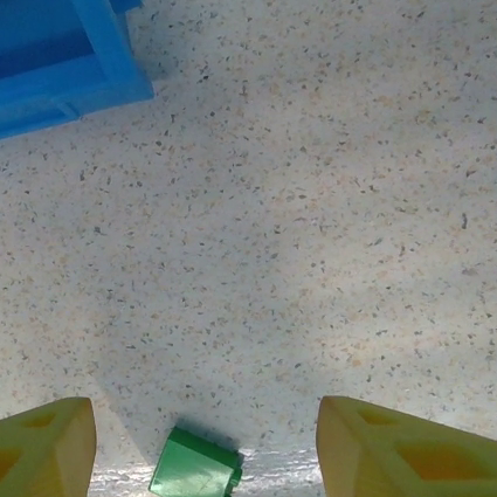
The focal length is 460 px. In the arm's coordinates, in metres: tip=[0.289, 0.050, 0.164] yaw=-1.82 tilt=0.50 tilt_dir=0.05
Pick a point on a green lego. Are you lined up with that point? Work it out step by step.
Green lego: pixel (198, 474)
Going straight down, the gripper lands at: (249, 320)
Gap right in the picture ≈ -0.026 m
Gap up in the picture ≈ -0.079 m
Picture right, in the arm's axes = (cos(yaw), sin(yaw)) = (cos(-1.82), sin(-1.82)) = (-0.247, -0.969)
Picture up, in the arm's axes = (-sin(yaw), cos(yaw)) = (0.969, -0.247)
Move = gap right × picture right + gap up × picture up = -0.026 × (-0.247, -0.969) + (-0.079) × (0.969, -0.247) = (-0.070, 0.045) m
Goal = tip + move = (0.289, 0.050) + (-0.070, 0.045) = (0.219, 0.095) m
Length of the move = √((-0.070)² + 0.045²) = 0.083 m
Lined up (within 0.02 m)? 0.083 ≥ 0.02, so no
